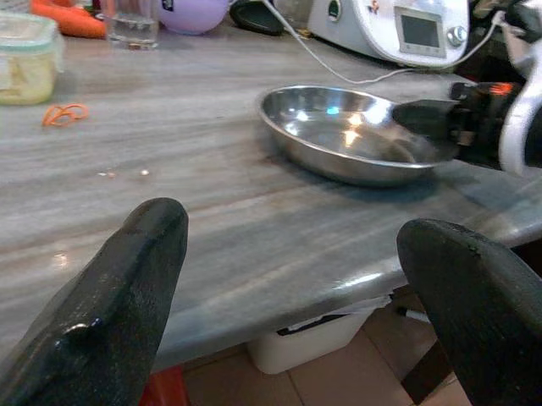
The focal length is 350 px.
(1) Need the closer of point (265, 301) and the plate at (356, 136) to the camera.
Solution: That would be point (265, 301).
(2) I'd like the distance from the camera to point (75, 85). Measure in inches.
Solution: About 12.0 inches from the camera.
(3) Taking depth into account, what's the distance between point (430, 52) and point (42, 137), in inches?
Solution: I'd say 24.6 inches.
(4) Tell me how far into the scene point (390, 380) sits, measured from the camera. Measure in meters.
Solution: About 0.916 meters from the camera.
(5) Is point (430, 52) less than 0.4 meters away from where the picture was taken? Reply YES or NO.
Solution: NO.
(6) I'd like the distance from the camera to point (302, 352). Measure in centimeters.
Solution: Roughly 83.3 centimeters.
